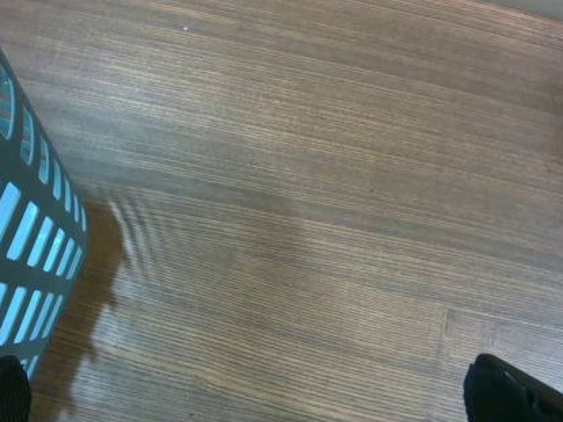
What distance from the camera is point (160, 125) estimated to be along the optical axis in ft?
1.143

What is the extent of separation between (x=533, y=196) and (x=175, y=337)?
0.304 metres

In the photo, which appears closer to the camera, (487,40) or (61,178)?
(61,178)

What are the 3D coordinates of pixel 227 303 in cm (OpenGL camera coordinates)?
(-4.0, -6.7, -31.6)

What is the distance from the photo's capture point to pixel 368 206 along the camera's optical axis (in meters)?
0.351

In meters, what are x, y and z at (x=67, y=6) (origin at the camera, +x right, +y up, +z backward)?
(-0.185, 0.176, -0.368)

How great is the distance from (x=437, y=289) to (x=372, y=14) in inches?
9.67

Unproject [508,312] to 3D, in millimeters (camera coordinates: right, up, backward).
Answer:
(170, -77, -341)

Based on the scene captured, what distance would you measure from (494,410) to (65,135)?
0.342m

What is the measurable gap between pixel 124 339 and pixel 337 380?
0.502ft

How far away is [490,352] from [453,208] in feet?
0.364

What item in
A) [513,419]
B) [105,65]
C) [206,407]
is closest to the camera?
[513,419]

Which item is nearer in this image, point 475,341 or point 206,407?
point 206,407

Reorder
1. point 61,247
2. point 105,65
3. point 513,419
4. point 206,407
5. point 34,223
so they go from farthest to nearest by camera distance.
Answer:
point 105,65, point 206,407, point 61,247, point 34,223, point 513,419

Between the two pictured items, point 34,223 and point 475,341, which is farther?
point 475,341

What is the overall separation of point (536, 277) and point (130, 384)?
313 millimetres

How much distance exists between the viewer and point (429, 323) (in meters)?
0.331

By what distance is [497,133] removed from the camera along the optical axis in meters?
0.384

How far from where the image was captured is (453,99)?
38.8cm

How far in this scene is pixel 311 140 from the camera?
361mm

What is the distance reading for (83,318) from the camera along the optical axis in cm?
30.0

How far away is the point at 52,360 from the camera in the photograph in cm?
29.0

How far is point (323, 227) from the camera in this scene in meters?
0.341
